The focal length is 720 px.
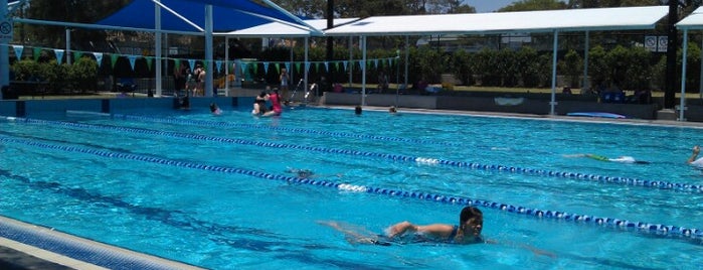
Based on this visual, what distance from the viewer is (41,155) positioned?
11992mm

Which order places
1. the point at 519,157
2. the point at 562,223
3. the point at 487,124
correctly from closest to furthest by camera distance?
the point at 562,223
the point at 519,157
the point at 487,124

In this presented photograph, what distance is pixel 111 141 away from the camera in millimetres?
13984

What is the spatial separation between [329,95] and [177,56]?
10741 mm

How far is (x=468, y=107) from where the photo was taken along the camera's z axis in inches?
891

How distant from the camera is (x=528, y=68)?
35.3 meters

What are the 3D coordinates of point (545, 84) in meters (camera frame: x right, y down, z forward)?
(9.49, -2.48, 35.22)

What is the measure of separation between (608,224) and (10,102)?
1590 centimetres

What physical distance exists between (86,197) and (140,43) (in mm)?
35627

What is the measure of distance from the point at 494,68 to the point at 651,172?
2569 cm

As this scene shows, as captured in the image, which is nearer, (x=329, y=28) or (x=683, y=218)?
(x=683, y=218)

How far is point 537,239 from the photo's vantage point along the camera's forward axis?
721 centimetres

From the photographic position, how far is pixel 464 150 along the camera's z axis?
44.3ft

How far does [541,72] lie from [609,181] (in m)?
25.7

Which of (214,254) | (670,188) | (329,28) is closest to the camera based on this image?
(214,254)

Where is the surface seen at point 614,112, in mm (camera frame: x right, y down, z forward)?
(7346, -631, 20078)

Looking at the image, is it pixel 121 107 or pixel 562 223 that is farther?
pixel 121 107

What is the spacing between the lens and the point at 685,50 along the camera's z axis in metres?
18.4

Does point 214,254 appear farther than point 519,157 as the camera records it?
No

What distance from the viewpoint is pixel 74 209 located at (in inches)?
323

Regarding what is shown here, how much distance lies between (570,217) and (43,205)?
19.7 ft

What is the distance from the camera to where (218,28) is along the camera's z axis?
92.0 ft

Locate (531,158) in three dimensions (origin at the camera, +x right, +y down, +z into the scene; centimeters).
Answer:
(313, 41, 1251)
